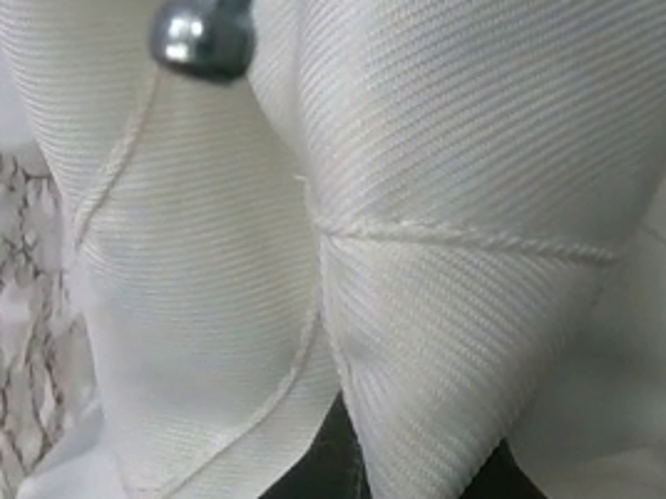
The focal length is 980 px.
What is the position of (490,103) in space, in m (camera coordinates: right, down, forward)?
(0.014, -0.013, 0.087)

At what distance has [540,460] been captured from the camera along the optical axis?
0.503 feet

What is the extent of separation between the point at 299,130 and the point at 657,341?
2.61 inches

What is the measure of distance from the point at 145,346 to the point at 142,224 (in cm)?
2.1

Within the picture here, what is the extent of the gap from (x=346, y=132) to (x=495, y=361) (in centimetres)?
2.6

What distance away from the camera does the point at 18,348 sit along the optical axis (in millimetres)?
434

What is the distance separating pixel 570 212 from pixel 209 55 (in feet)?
0.137

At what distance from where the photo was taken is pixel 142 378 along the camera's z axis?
0.471ft

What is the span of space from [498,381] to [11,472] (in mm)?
377

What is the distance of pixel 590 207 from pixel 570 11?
19 mm

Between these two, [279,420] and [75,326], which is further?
[75,326]

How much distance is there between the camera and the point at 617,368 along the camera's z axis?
0.139 m

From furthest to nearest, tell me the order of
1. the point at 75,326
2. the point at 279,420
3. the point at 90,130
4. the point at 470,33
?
1. the point at 75,326
2. the point at 279,420
3. the point at 90,130
4. the point at 470,33

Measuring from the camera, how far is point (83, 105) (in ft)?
0.386

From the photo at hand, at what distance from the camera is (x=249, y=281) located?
131 millimetres

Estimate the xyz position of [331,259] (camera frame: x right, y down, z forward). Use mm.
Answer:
(0, 1, 94)

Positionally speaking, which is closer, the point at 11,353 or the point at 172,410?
the point at 172,410

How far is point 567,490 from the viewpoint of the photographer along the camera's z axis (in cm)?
16.0

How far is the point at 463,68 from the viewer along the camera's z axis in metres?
0.087

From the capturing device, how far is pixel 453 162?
0.289 ft

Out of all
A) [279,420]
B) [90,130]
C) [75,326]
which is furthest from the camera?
[75,326]

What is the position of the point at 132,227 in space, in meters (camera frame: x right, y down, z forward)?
(-0.024, -0.003, 0.126)
